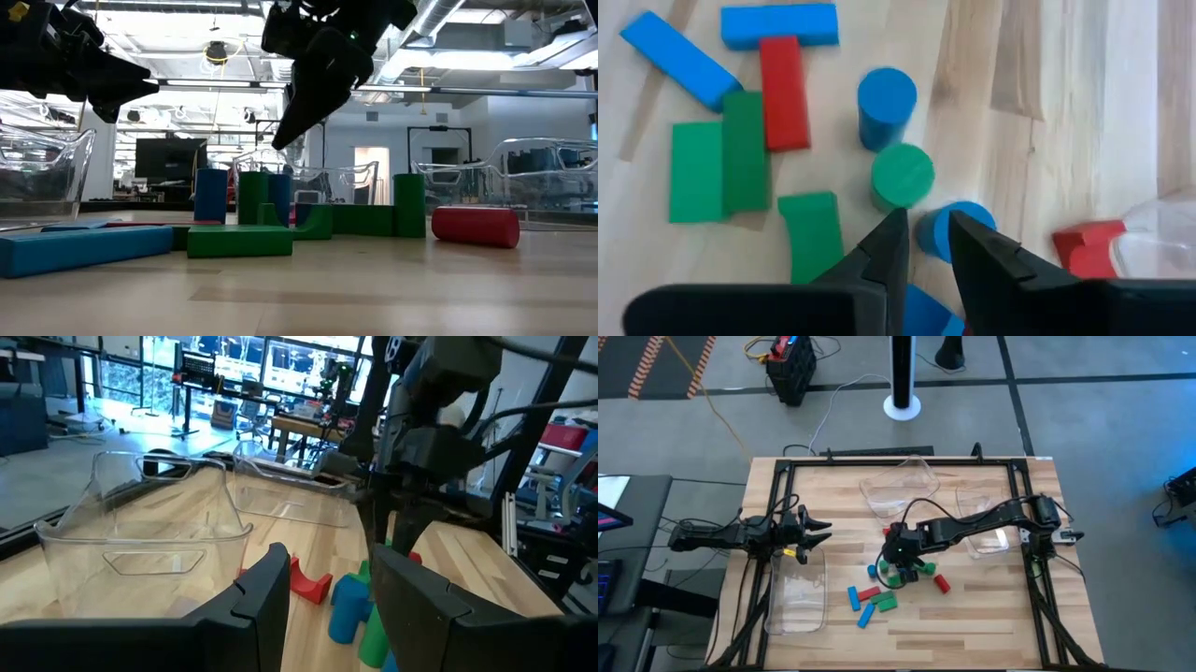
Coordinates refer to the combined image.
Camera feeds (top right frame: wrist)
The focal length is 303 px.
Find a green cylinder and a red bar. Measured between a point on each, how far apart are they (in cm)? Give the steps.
Green cylinder: pixel (904, 175), depth: about 14.2 cm
Red bar: pixel (785, 88), depth: about 19.1 cm
Offset in the image plane: about 9.3 cm
Depth offset = 19.1 - 14.2 = 4.9 cm
Straight-line distance = sqrt(offset in the image plane^2 + depth offset^2) = sqrt(9.3^2 + 4.9^2) = 10.5 cm
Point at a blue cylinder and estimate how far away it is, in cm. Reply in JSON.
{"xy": [887, 98], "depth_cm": 14.8}
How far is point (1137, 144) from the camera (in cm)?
22.2
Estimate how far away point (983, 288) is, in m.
0.080
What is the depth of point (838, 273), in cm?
6.2
